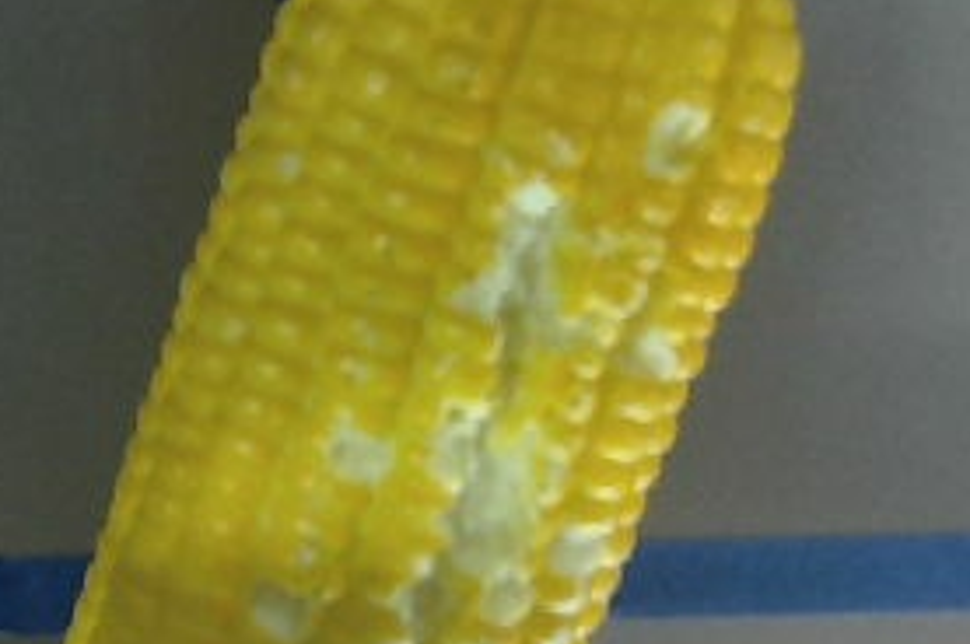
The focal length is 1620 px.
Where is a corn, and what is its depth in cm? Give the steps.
Location: (492, 194)
Endpoints: (162, 361), (630, 529)
Span in pixels = √((630 − 162)² + (529 − 361)²) = 497 px
Real span ≈ 4.8 cm
Distance = focal length × real span ÷ span in pixels = 1620 × 4.8 ÷ 497 = 15.6 cm
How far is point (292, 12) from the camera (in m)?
0.16
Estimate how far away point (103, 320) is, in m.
0.19
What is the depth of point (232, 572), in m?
0.15
